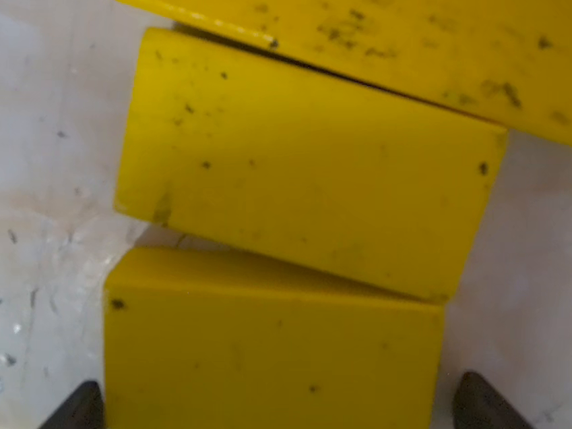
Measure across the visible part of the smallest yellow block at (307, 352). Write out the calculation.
Actual span: about 6.0 cm
Endpoints: (104, 334), (439, 365)
Span in pixels = sqrt((439 - 104)^2 + (365 - 334)^2) = 336 px
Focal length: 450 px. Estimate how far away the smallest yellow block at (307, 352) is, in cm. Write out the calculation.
Depth = focal length * actual span / span in pixels = 450 * 6.0 / 336 = 8.0 cm
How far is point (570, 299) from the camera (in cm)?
9.3
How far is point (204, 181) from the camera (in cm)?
7.7
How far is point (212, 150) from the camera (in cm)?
7.6
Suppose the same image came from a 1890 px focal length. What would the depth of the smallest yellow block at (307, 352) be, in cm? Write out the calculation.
Depth = focal length * actual span / span in pixels = 1890 * 6.0 / 336 = 33.8 cm
